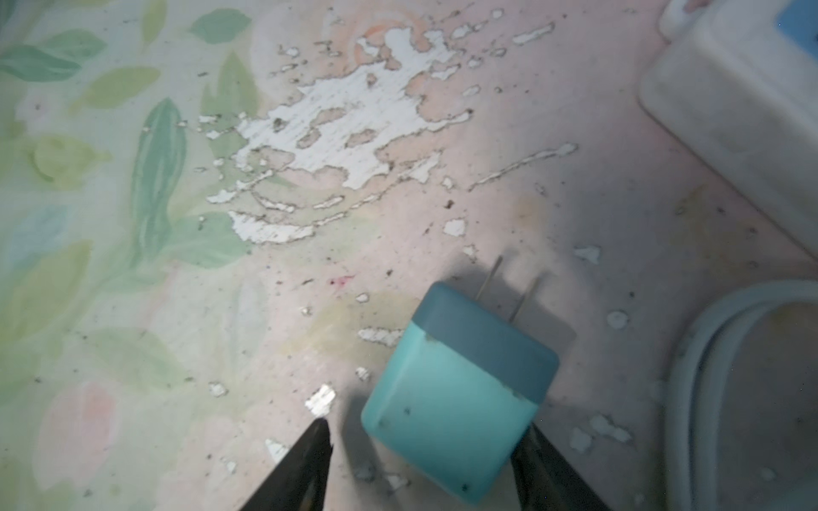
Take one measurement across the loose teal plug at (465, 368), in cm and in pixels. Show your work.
Physical span ≈ 4.0 cm
Opposite edges: (404, 332), (536, 411)
Span in the image = √((536 - 404)² + (411 - 332)²) = 154 px
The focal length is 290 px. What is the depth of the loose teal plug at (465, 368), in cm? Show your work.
Distance = focal length · physical span / span in the image = 290 · 4.0 / 154 = 7.5 cm
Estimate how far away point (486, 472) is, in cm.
7.6
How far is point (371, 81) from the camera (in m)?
0.114
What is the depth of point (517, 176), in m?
0.106
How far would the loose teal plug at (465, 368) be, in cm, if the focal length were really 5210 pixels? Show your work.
Distance = focal length · physical span / span in the image = 5210 · 4.0 / 154 = 135.3 cm
